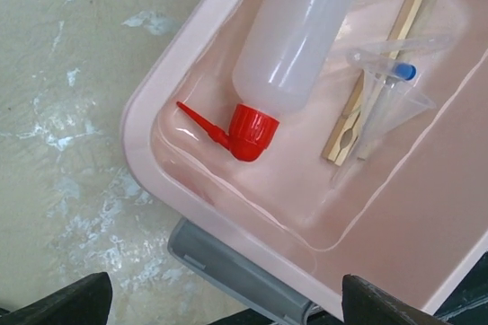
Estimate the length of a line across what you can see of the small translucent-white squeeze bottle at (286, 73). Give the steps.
Real span: about 5.9 cm
Edge pixels: (246, 39), (310, 93)
Span in pixels = sqrt((310 - 246)^2 + (93 - 39)^2) = 84 px
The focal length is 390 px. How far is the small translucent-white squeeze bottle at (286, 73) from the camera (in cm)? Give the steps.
Distance = focal length * real span / span in pixels = 390 * 5.9 / 84 = 27.4 cm
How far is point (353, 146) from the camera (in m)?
0.348
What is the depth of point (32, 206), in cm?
29.8
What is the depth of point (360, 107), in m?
0.337
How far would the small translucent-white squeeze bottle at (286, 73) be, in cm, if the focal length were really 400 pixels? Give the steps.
Distance = focal length * real span / span in pixels = 400 * 5.9 / 84 = 28.1 cm
